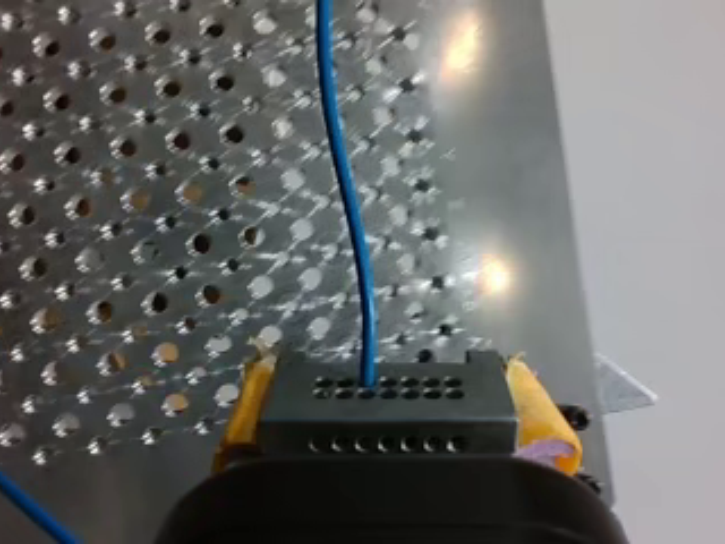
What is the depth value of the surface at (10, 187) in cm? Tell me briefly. Estimated at 25.5 centimetres.
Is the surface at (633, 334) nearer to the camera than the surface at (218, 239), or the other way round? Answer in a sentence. The surface at (218, 239) sits closer.
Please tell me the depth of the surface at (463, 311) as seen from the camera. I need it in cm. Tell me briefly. 27.9 centimetres, roughly.
